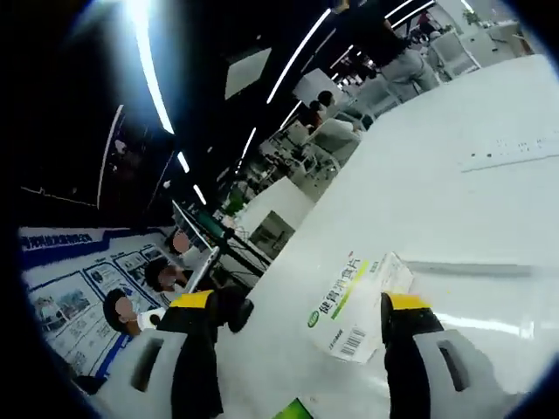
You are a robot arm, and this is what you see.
1. is the white counter at pixel (454,193) nearer to camera compared to point (311,167)
Return a boolean.
True
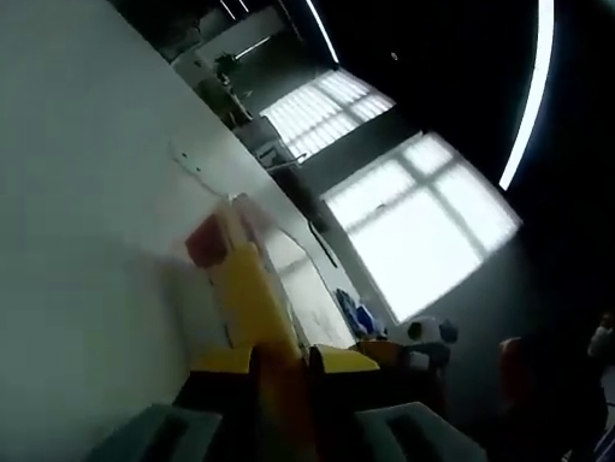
2. is point (457,150) nearer to camera compared to the yellow wall at pixel (254,300)
Return a boolean.
False
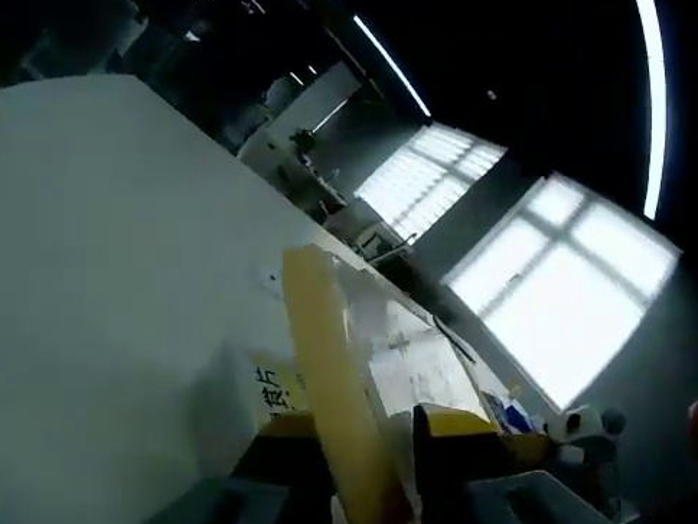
3. is point (447,299) nearer to camera compared to the pale yellow medicine box at pixel (336,390)
Return a boolean.
False
